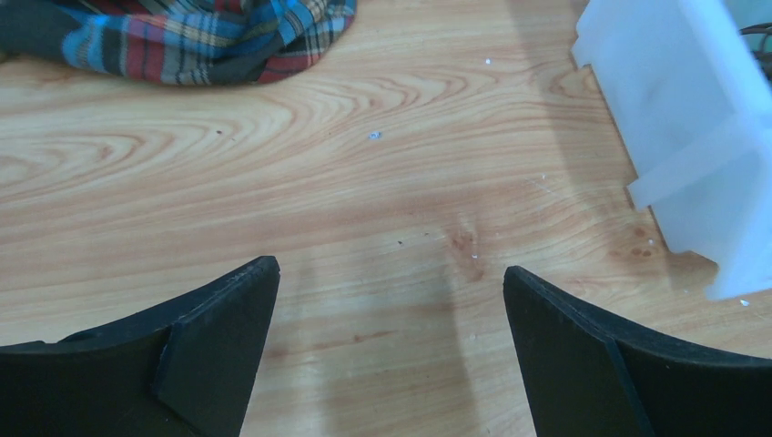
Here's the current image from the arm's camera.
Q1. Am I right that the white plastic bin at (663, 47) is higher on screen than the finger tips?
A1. Yes

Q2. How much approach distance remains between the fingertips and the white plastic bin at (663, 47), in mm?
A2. About 86 millimetres

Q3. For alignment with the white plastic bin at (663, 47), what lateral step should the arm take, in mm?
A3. Right 116 millimetres

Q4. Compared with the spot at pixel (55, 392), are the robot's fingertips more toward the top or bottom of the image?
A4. Top

